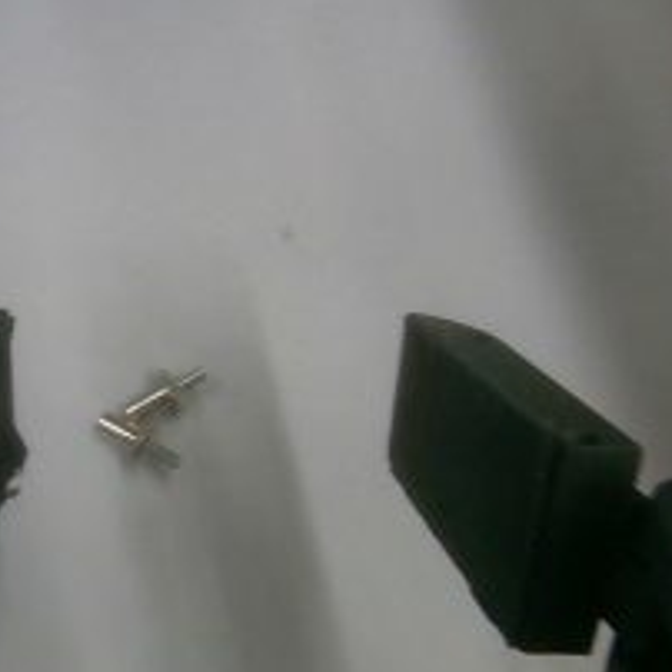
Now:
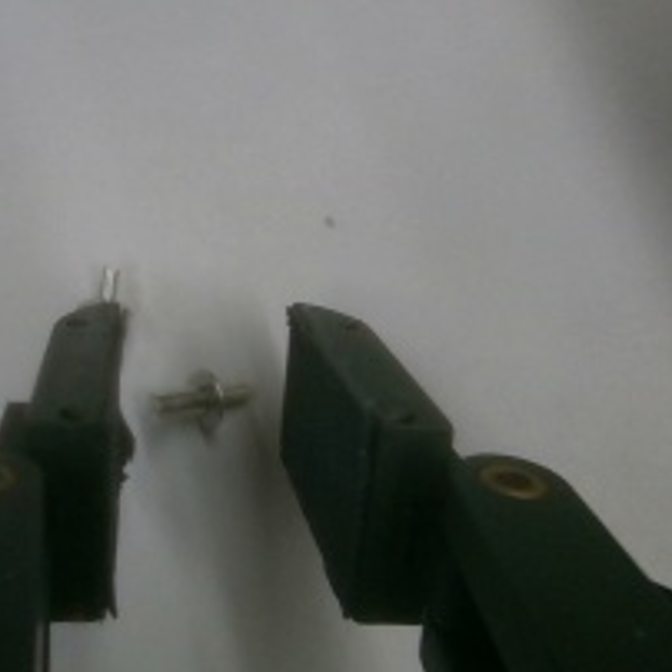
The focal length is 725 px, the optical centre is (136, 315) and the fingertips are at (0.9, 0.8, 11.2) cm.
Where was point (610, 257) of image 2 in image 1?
[504, 277]
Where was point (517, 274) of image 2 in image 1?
[431, 287]
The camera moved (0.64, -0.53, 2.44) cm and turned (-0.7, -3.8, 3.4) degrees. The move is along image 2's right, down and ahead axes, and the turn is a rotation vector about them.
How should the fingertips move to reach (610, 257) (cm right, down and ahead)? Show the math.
Match in image 1: (504, 277)
Lens distortion: small
With the camera's turn undone = (504, 277) rotated by (0.7, 3.8, -3.4) degrees = (564, 242)
Disparity in x = 564 - 610 = -46 px
Pixels from centre = 564 - 136 = 428 px
Depth = (focal length * move right - pixels from centre * move ahead) / disparity = (725 * 0.64 - 428 * 2.44) / (-46) = (464 - 1044.32) / (-46) = -580.32 / (-46) = 12.6 cm
Right of the camera = (x - centre x) * depth / focal length = (610 - 136) * 12.6 / 725 = 8.2 cm
Down from the camera = (y - centre y) * depth / focal length = (257 - 315) * 12.6 / 725 = -1.0 cm
From the fingertips = (right, down, depth) - fingertips = (8.2, -1.0, 12.6) - (0.9, 0.8, 11.2) = (7.3, -1.8, 1.4) cm
Between the fingers? no
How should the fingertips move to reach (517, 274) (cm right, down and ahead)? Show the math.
Match in image 1: (431, 287)
Lens distortion: small
With the camera's turn undone = (431, 287) rotated by (0.7, 3.8, -3.4) degrees = (486, 258)
Disparity in x = 486 - 517 = -31 px
Pixels from centre = 486 - 136 = 350 px
Depth = (focal length * move right - pixels from centre * move ahead) / disparity = (725 * 0.64 - 350 * 2.44) / (-31) = (464 - 854) / (-31) = -390 / (-31) = 12.6 cm
Right of the camera = (x - centre x) * depth / focal length = (517 - 136) * 12.6 / 725 = 6.6 cm
Down from the camera = (y - centre y) * depth / focal length = (274 - 315) * 12.6 / 725 = -0.7 cm
From the fingertips = (right, down, depth) - fingertips = (6.6, -0.7, 12.6) - (0.9, 0.8, 11.2) = (5.7, -1.5, 1.4) cm
Between the fingers? no
